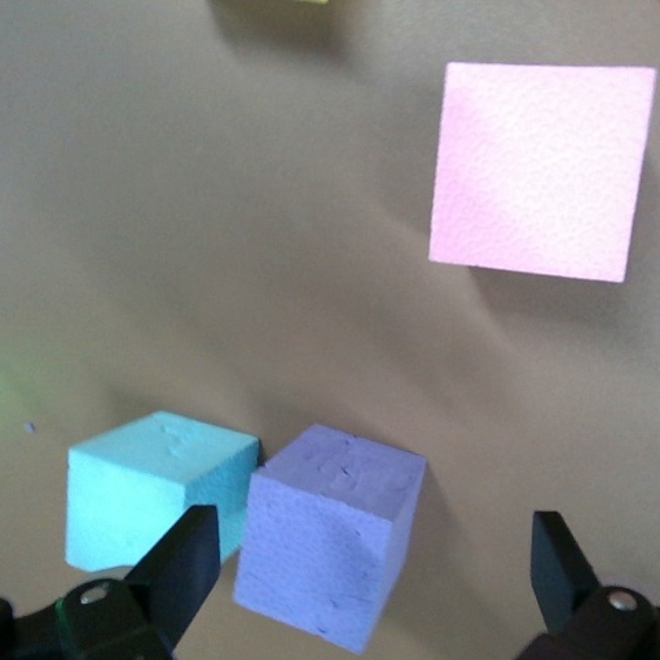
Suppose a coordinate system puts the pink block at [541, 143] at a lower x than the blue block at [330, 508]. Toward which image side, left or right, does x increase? Left.
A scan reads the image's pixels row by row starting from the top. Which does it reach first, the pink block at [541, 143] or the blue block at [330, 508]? The pink block.
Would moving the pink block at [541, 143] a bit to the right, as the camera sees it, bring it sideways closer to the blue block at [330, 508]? No.
